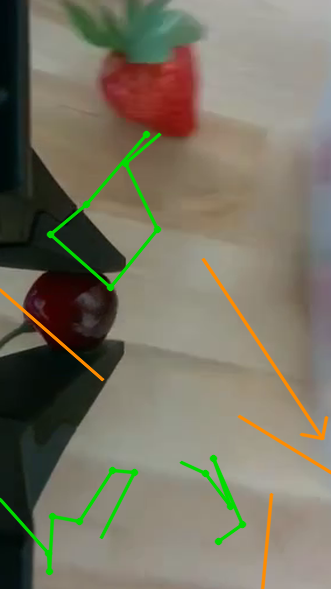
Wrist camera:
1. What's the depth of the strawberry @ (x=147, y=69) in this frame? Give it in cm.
approx. 10.2 cm
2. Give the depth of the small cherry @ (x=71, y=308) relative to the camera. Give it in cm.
approx. 9.2 cm
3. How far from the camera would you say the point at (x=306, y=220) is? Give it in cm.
approx. 14.0 cm
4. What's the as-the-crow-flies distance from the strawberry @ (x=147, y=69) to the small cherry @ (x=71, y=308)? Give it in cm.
approx. 7.0 cm
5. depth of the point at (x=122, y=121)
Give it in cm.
approx. 13.2 cm
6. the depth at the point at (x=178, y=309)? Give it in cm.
approx. 14.4 cm
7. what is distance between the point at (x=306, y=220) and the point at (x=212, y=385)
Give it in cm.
approx. 7.3 cm
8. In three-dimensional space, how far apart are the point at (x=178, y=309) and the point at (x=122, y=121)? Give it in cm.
approx. 7.2 cm
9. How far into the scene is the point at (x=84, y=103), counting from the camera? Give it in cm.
approx. 13.1 cm
